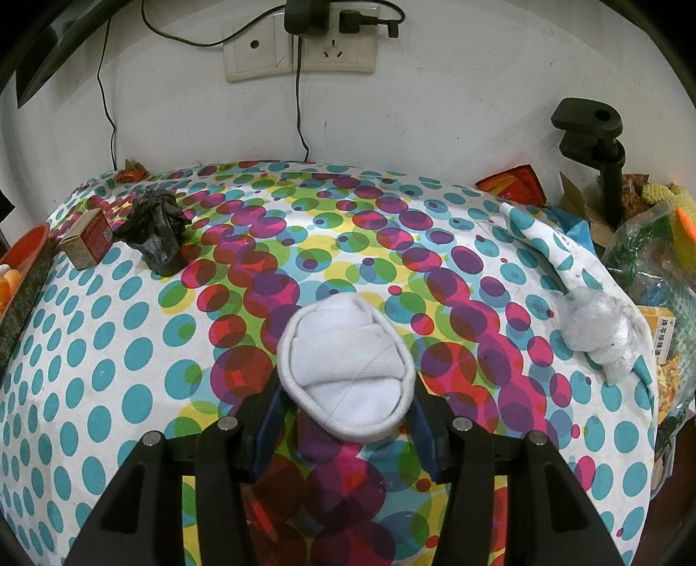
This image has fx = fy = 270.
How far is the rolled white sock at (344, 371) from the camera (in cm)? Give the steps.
True span ≈ 4.5 cm
Edge pixels: (307, 414), (389, 321)
Span in pixels = √((389 − 307)² + (414 − 321)²) = 124 px
Distance = focal length × true span / span in pixels = 270 × 4.5 / 124 = 9.8 cm
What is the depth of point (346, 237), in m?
0.199
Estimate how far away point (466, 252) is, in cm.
19.2
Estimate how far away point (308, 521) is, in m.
0.084
